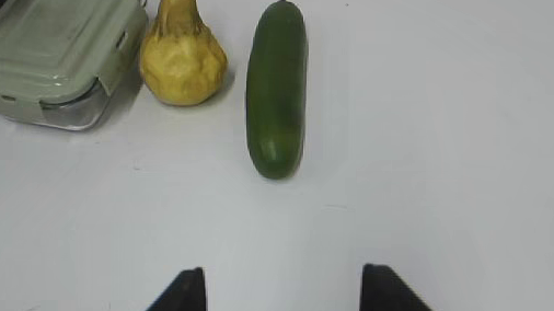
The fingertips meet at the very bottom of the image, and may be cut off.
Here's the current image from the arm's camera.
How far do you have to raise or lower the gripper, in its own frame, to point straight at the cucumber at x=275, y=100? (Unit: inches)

down by 1.1in

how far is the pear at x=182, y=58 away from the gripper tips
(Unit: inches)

12.4in

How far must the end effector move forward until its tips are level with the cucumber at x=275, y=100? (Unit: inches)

11.3in

